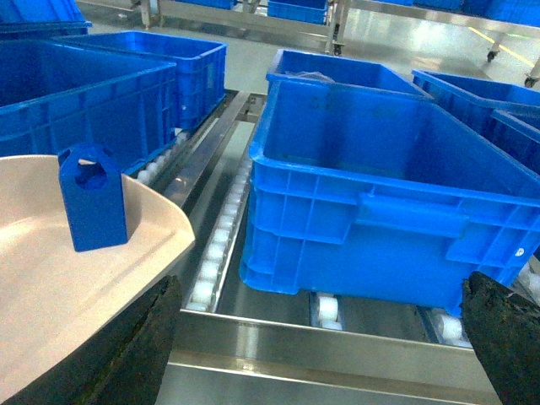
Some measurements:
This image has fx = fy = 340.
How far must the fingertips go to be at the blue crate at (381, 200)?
about 23.3 cm
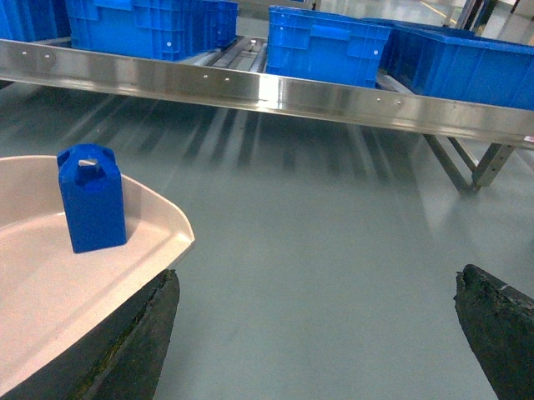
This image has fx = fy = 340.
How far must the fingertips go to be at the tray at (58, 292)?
about 25.3 cm
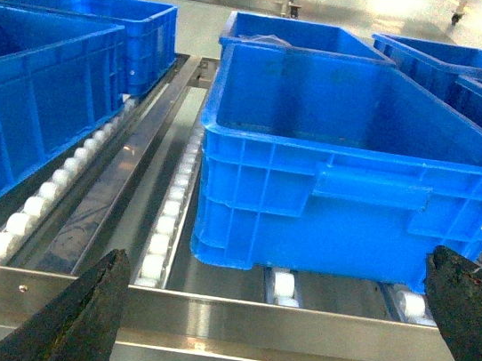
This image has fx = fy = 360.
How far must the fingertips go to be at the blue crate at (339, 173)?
about 23.0 cm
